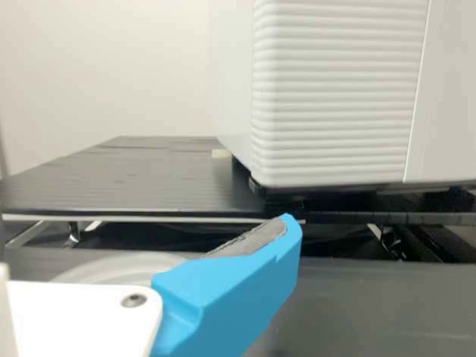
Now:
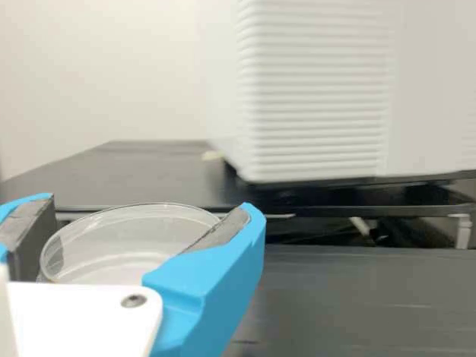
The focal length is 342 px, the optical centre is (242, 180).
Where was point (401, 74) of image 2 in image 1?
[428, 71]
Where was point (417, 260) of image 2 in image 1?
[446, 278]
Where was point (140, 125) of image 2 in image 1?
[146, 122]
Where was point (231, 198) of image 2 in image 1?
[240, 202]
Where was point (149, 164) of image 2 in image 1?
[155, 163]
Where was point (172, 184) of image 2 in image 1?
[179, 185]
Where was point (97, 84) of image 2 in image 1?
[104, 80]
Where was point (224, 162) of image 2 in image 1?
[234, 161]
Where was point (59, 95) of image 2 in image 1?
[65, 90]
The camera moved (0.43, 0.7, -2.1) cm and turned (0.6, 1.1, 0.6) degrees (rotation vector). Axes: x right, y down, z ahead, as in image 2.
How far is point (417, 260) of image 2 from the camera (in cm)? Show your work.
In image 1: (446, 278)
Lens distortion: small
Without the rotation = (446, 278) rotated by (-0.6, -1.1, -0.6) degrees = (439, 279)
Parallax in x = 439 - 417 = 22 px
Pixels from centre = 439 - 242 = 197 px
Depth = (focal length * move right - pixels from centre * move ahead) / parallax = (342 * 0.43 - 197 * (-2.1)) / 22 = (147.06 - (-413.7)) / 22 = 560.76 / 22 = 25.5 cm
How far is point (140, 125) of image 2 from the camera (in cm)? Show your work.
In image 1: (146, 122)
Lens distortion: small
Without the rotation = (146, 122) rotated by (-0.6, -1.1, -0.6) degrees = (138, 126)
Parallax in x = 138 - 140 = -2 px, too small to triangulate
Depth by eye: about 96.8 cm
